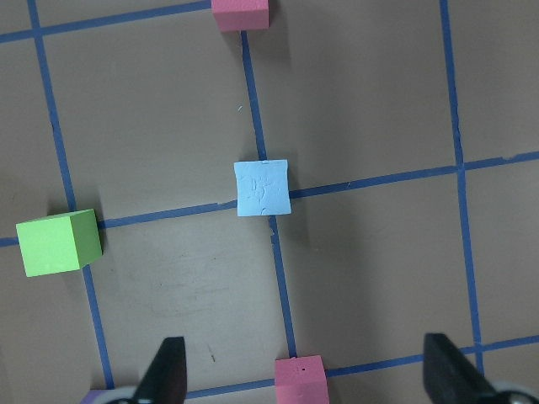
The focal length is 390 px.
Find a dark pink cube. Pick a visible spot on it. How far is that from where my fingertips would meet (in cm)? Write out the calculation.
Where the fingertips would meet: at (302, 343), depth ≈ 16.0 cm
Dark pink cube: at (301, 380), depth ≈ 45.7 cm
Ahead = object depth - fingertip depth = 45.7 - 16.0 = 29.7 cm
Right of the fingertips ≈ 2.3 cm
Down from the fingertips ≈ 14.9 cm
Straight-line distance = sqrt(ahead^2 + right^2 + down^2) = sqrt(29.7^2 + 2.3^2 + 14.9^2) = 33.3 cm
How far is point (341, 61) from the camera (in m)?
0.467
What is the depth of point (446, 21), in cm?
46.4
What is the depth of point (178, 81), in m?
0.467
